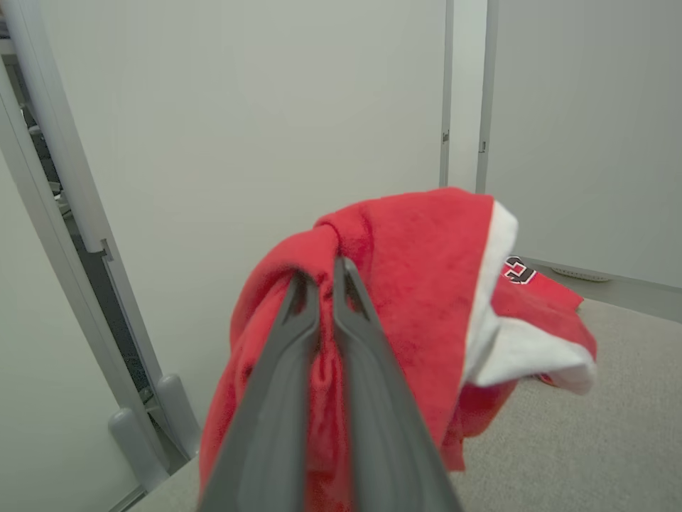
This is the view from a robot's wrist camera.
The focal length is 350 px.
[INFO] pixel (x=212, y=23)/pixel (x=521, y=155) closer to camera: pixel (x=212, y=23)
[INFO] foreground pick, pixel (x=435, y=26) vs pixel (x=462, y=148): pixel (x=435, y=26)
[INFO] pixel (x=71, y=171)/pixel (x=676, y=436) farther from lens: pixel (x=71, y=171)
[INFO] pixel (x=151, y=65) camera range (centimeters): 46.3
